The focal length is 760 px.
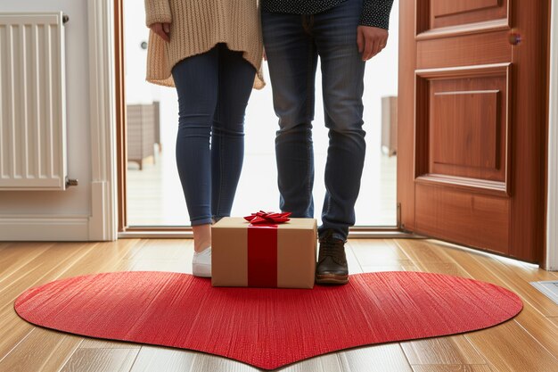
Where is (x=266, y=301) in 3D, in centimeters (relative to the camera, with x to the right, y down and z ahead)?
(-3, 27, 178)

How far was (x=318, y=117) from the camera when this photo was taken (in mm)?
8164

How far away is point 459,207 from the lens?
2.52m

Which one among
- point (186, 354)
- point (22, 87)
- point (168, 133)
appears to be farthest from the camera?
point (168, 133)

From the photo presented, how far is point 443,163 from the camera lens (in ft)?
8.54

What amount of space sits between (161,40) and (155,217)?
4.94 feet

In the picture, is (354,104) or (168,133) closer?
(354,104)

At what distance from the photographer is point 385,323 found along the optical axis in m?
1.60

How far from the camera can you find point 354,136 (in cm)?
200

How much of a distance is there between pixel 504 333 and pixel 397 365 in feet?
1.05

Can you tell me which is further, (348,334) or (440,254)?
(440,254)

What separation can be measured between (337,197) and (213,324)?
1.97 ft

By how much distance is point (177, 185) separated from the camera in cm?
486

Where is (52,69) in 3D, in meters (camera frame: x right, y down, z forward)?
(-0.80, -0.41, 2.66)

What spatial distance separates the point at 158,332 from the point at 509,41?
1406mm

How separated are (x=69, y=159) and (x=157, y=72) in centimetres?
78

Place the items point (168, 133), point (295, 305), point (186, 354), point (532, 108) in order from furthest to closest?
point (168, 133) > point (532, 108) > point (295, 305) > point (186, 354)

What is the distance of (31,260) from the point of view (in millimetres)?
2355

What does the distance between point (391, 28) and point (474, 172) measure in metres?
4.63

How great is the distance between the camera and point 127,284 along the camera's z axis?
1970 mm

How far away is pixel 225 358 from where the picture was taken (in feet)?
4.53

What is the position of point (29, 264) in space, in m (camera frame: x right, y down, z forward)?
(-0.75, 0.24, 2.30)

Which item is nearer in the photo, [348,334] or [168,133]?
[348,334]
